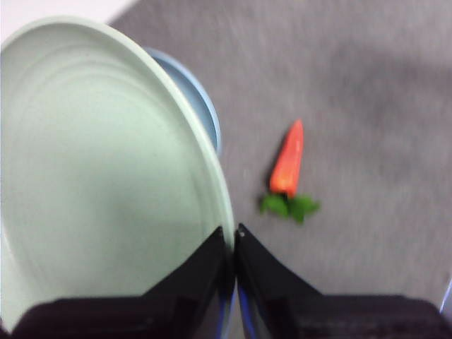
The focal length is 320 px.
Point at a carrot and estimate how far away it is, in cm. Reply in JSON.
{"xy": [284, 176], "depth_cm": 47.0}
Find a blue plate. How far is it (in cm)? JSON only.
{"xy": [188, 85], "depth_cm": 38.2}
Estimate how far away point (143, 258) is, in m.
0.167
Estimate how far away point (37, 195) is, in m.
0.195
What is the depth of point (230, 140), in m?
0.548
